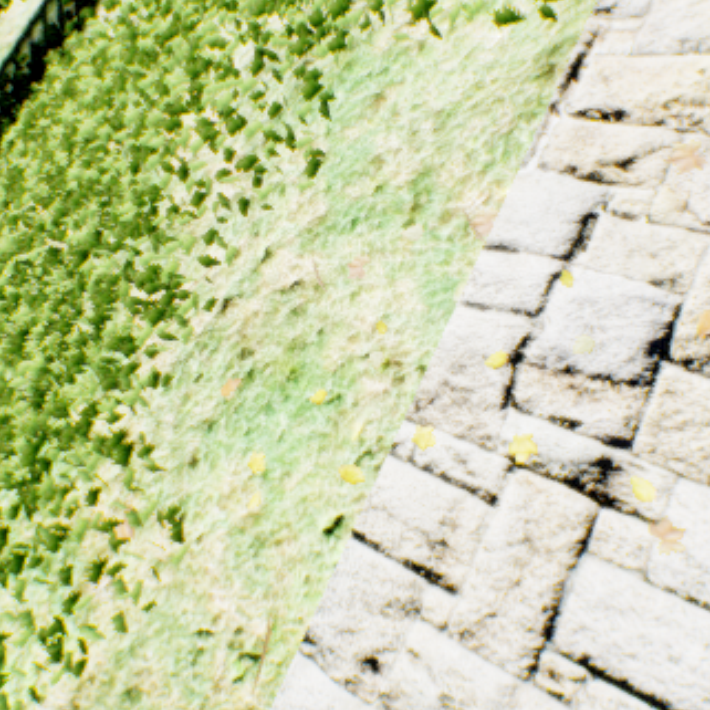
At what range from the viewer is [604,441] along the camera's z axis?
1.98 meters

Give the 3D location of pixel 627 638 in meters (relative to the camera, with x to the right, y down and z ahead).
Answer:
(0.64, 0.66, 1.80)

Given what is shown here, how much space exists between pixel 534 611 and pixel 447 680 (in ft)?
0.96

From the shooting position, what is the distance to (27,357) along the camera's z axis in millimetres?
3455

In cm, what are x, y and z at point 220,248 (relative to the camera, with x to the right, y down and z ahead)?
(-62, -49, 314)

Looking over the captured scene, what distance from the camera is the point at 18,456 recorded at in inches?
127

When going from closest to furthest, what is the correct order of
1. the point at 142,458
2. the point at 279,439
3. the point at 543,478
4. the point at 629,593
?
the point at 629,593
the point at 543,478
the point at 279,439
the point at 142,458

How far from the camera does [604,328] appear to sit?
2091 millimetres

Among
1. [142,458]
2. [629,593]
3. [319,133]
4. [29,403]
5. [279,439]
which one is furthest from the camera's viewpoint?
[29,403]

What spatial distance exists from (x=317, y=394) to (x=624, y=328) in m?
1.06

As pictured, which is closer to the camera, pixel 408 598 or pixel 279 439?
pixel 408 598

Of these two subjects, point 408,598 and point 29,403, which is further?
point 29,403

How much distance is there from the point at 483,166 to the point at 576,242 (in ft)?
1.78

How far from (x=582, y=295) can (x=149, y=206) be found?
2.30m

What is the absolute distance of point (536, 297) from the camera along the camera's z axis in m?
2.23

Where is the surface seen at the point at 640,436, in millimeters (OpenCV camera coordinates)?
(749, 205, 1942)

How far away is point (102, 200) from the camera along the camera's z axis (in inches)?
149

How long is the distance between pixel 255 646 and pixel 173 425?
0.93 m

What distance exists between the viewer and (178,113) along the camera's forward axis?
12.2 ft

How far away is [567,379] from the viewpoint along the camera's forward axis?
6.86ft

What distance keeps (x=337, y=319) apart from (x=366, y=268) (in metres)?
0.23

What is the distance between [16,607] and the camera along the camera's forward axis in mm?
2929
